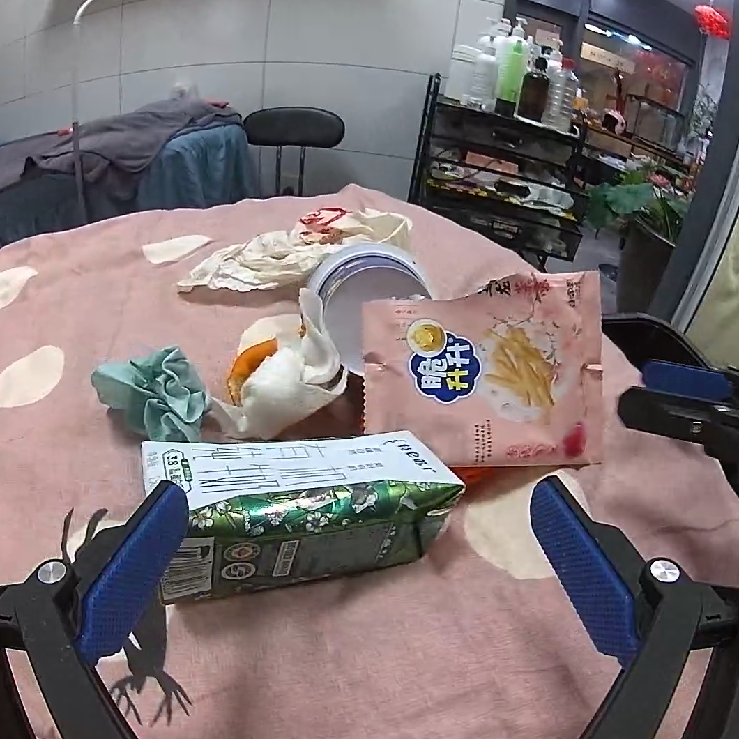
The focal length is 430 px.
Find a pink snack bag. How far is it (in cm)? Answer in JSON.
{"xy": [488, 375], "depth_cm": 21.0}
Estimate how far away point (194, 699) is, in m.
0.11
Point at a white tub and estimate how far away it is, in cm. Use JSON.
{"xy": [366, 298], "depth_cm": 23.6}
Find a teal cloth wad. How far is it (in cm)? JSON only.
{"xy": [157, 392], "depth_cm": 17.6}
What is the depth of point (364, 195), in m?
0.46
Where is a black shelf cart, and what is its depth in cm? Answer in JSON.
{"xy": [498, 173], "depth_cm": 69.7}
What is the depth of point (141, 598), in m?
0.07
